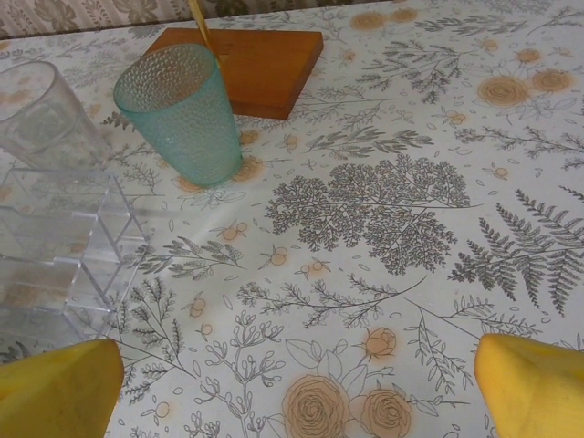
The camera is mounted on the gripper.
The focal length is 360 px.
| physical length of the teal cup at x=192, y=114 (cm) | 11.3 |
| the teal cup at x=192, y=114 width, estimated (cm) | 7.0 |
| the orange-brown wooden block at x=255, y=65 distance to camera (cm) | 37.6 |
| distance between the orange-brown wooden block at x=255, y=65 and the teal cup at x=192, y=114 (cm) | 16.5 |
